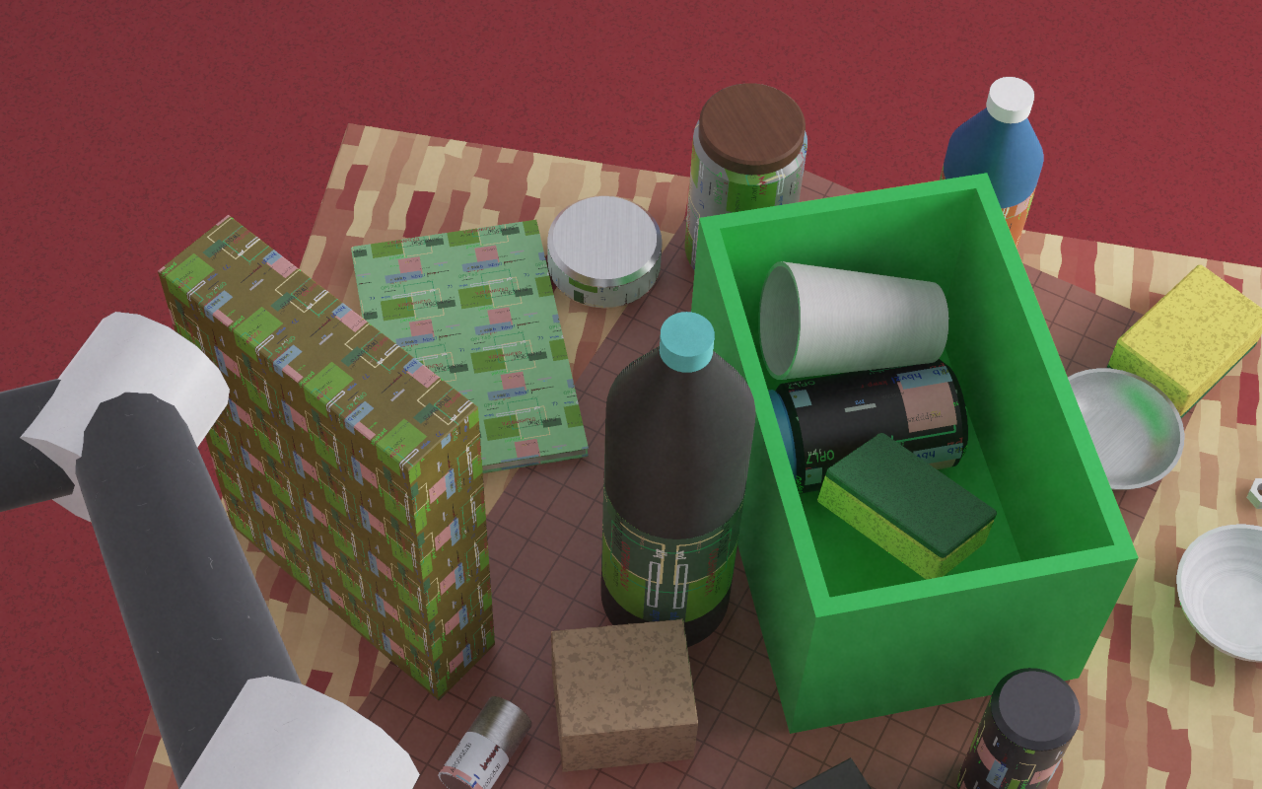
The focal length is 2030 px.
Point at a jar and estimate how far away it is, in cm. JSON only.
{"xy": [744, 155], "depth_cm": 139.9}
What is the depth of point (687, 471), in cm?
116.5
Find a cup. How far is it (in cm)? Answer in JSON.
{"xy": [847, 321], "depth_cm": 134.4}
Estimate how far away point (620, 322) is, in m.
1.50
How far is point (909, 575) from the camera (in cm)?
139.3
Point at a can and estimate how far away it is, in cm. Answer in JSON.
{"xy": [604, 251], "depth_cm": 149.6}
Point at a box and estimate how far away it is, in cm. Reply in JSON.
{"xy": [623, 695], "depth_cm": 127.9}
